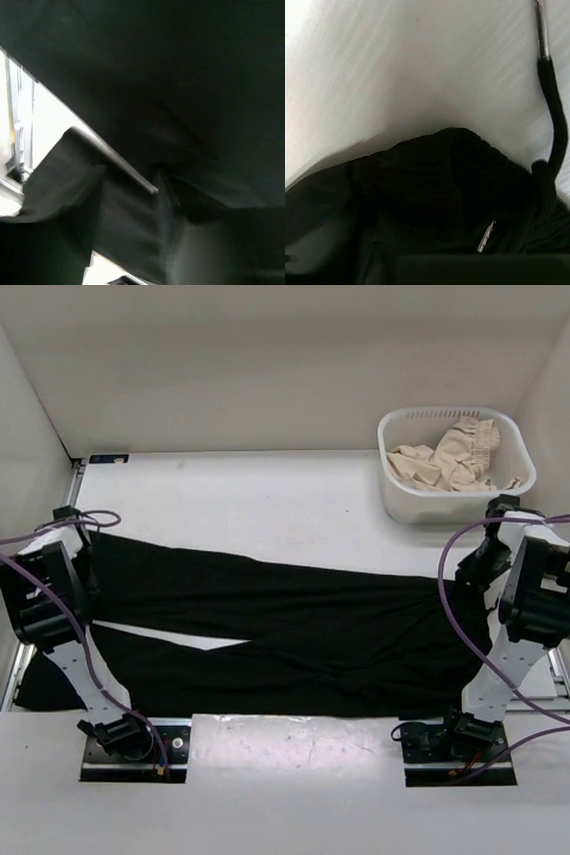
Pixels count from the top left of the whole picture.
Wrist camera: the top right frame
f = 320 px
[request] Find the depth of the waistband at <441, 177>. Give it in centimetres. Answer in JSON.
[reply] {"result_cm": 12.6}
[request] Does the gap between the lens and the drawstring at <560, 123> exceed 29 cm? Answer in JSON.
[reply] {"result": false}
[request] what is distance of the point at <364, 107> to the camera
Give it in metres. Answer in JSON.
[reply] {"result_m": 0.111}
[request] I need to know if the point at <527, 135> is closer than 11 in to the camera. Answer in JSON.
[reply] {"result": true}
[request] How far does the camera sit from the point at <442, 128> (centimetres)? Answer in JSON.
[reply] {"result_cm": 12.0}
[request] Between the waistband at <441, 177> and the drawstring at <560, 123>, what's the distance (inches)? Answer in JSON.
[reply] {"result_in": 1.9}
